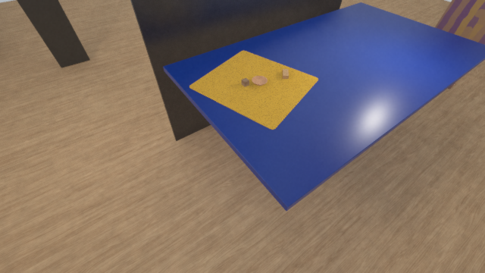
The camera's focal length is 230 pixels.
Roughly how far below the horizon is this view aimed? 48 degrees
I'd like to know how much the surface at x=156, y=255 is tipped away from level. 0 degrees
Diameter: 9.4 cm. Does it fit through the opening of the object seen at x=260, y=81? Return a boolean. false
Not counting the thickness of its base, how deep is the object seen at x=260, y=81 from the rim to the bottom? 1.0 cm
